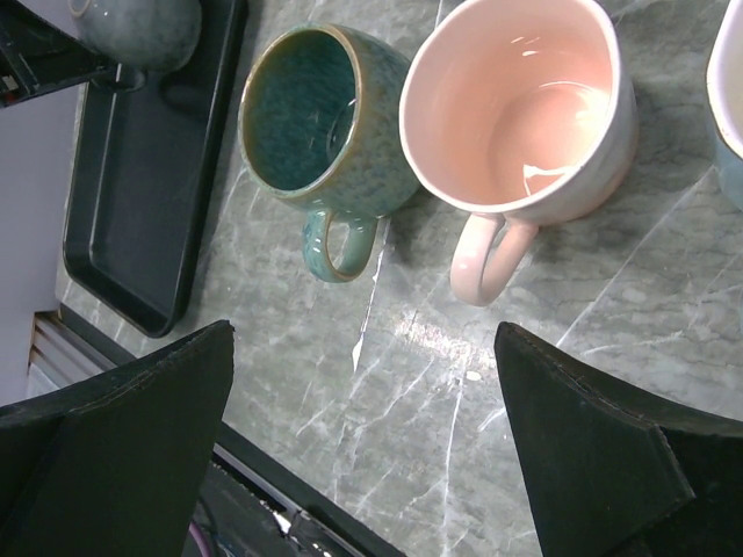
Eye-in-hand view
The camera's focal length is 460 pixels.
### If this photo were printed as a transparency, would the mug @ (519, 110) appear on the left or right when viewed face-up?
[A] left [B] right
[B]

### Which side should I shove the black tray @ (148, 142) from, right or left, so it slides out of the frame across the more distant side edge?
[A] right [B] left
[B]

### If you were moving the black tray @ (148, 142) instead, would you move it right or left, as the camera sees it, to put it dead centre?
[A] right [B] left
[A]

